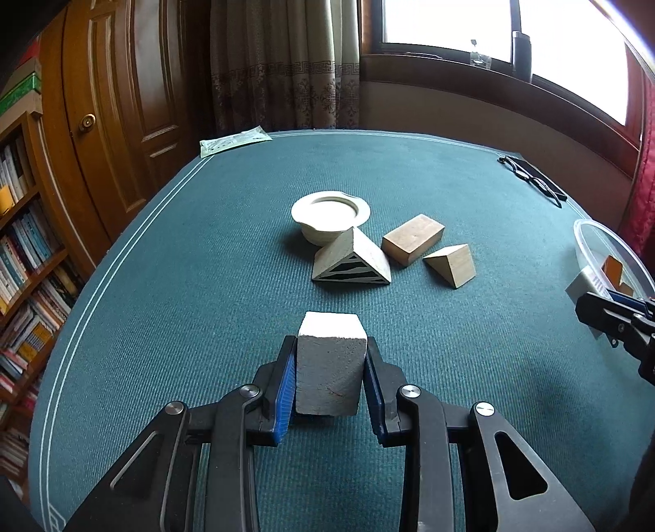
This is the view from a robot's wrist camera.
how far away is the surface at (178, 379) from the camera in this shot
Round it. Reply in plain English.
Looks like 13 cm.
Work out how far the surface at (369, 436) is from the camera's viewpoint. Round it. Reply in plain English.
About 11 cm from the camera.
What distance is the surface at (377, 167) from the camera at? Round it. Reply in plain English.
Estimated at 33 cm.
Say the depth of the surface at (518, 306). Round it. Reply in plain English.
About 16 cm from the camera.
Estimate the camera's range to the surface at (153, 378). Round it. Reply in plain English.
About 12 cm from the camera.
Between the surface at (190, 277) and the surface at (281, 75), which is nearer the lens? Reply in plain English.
Looks like the surface at (190, 277).
